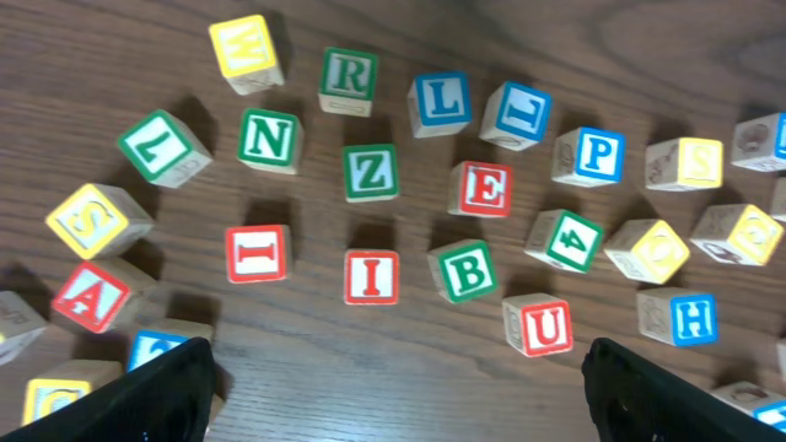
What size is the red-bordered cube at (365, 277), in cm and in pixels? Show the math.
Physical size ≈ 3.0 cm
Opposite edges: (345, 277), (398, 277)
Size in pixels = 398 - 345 = 53 px
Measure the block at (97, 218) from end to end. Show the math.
Physical size ≈ 3.9 cm
Opposite edges: (74, 193), (125, 249)
Size in pixels = √((125 - 74)² + (249 - 193)²) = 76 px
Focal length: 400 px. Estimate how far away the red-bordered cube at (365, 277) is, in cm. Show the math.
Depth = focal length · physical size / size in pixels = 400 · 3.0 / 53 = 22.6 cm
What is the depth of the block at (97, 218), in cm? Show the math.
Depth = focal length · physical size / size in pixels = 400 · 3.9 / 76 = 20.5 cm
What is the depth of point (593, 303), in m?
0.272
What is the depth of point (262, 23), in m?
0.220
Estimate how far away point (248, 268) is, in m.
0.217
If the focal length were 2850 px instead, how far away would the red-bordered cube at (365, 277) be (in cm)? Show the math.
Depth = focal length · physical size / size in pixels = 2850 · 3.0 / 53 = 161.3 cm
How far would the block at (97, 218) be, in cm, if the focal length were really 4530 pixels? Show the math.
Depth = focal length · physical size / size in pixels = 4530 · 3.9 / 76 = 232.5 cm
